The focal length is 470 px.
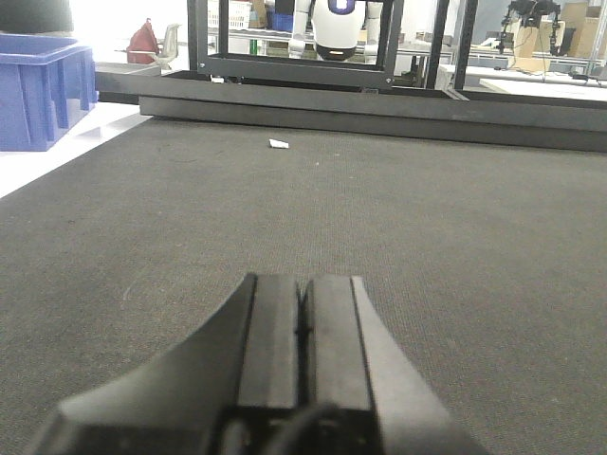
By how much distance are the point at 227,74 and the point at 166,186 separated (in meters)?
1.020

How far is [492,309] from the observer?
1.250 feet

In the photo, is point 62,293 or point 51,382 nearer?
point 51,382

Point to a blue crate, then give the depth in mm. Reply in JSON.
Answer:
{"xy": [37, 89], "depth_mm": 764}

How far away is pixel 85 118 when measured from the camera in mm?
1050

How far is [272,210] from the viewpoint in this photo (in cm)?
55.1

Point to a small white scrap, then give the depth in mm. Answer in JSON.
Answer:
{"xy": [280, 144], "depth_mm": 811}

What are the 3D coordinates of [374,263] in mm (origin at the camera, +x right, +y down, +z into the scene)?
(77, 53, 442)

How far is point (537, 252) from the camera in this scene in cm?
48.6

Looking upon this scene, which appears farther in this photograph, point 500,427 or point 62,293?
point 62,293

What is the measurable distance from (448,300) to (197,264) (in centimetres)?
21.6

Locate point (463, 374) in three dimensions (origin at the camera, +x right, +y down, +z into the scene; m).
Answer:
(0.110, 0.109, 0.305)

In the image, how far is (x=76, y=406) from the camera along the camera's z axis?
0.065 meters

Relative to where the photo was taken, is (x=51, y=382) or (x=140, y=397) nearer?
(x=140, y=397)

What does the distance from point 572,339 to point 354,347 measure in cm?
33.5

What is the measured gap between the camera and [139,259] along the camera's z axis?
1.382 ft

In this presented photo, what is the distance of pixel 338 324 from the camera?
0.311 feet

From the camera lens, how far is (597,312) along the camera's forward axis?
1.270 feet

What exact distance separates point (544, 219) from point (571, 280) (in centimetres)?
15.8
